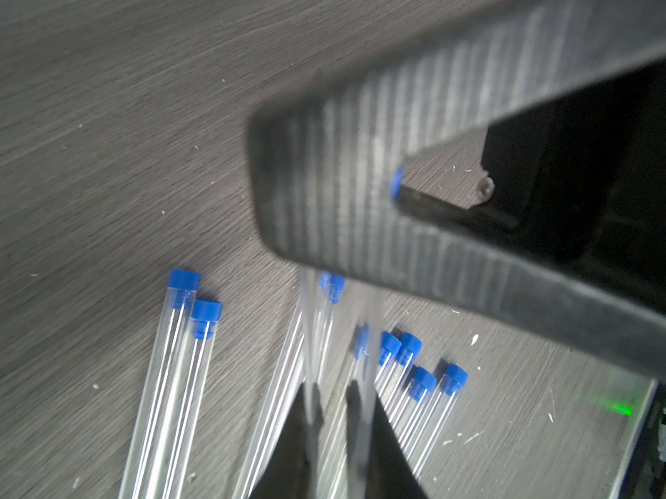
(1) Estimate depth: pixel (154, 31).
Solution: 17.6 cm.
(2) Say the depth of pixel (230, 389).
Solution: 17.1 cm.
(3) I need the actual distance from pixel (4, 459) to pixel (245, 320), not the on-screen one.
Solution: 12.2 cm.
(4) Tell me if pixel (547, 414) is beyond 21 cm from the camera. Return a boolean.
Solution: True
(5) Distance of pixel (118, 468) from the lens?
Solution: 14.6 cm.
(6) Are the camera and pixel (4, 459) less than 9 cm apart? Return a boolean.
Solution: False
